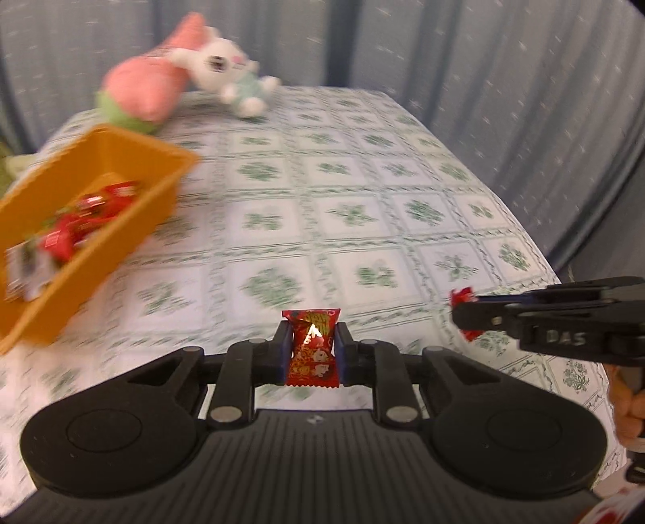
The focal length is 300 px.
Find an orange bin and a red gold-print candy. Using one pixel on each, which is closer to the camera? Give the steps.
Orange bin: at (133, 153), depth ≈ 30.5 cm
Red gold-print candy: at (311, 350), depth ≈ 13.5 cm
Comparison: 13.5 < 30.5
Closer: red gold-print candy
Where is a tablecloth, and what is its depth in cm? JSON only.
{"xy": [363, 210], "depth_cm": 35.0}
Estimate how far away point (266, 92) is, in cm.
48.2
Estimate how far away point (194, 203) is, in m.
0.326
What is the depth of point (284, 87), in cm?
61.2
